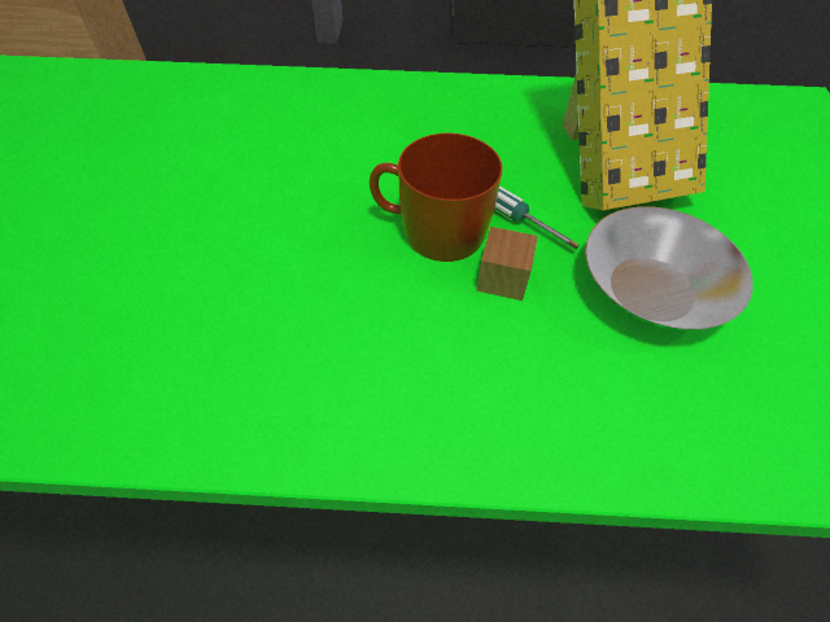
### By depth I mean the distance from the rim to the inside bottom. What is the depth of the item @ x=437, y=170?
About 3 inches

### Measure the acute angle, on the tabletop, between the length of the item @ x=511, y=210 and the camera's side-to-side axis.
About 44°

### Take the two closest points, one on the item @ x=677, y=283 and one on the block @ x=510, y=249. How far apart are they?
About 2 inches

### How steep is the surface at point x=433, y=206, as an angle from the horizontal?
About 90°

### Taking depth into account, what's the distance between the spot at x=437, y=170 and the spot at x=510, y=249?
About 5 inches

